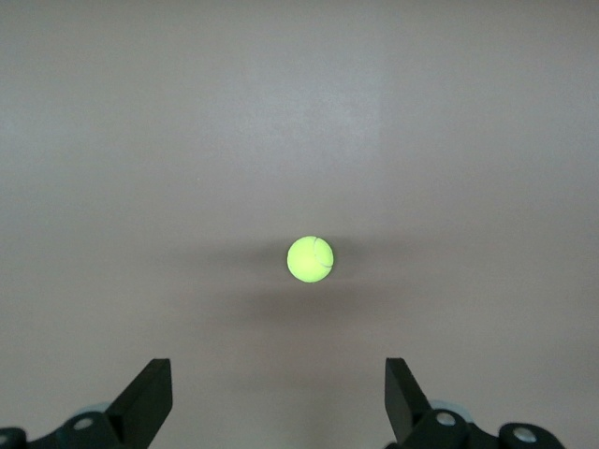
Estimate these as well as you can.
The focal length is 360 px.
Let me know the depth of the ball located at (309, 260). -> 486 mm
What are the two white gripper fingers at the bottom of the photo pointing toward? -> The gripper fingers are black, not white, and they point up toward the area where the ball lies.
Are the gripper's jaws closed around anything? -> No, the jaws are open with nothing held between them.
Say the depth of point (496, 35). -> 490 mm
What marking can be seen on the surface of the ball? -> It has thin, pale curved seam lines.
